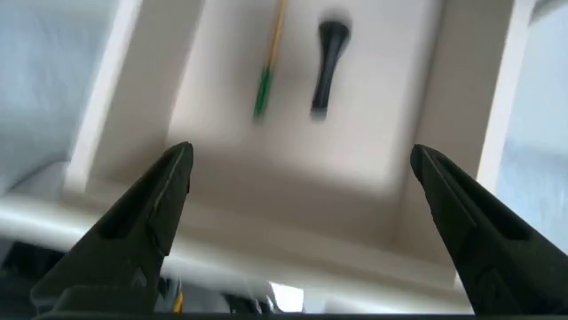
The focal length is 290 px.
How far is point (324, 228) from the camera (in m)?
0.397
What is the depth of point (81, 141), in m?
0.242
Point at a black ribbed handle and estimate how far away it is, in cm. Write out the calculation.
Position in the image: (334, 32)
Edge pixels: (328, 104), (335, 21)
Size in pixels = sqrt((335 - 328)**2 + (104 - 21)**2) = 83 px
Real size ~ 11.2 cm
Depth = focal length * real size / size in pixels = 290 * 11.2 / 83 = 39.1 cm
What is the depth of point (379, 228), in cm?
39.9
